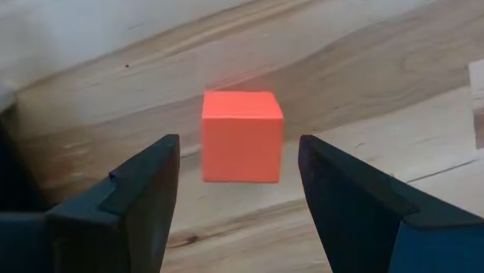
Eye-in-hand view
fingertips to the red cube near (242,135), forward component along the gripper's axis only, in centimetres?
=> The red cube near (242,135): 1.0 cm.
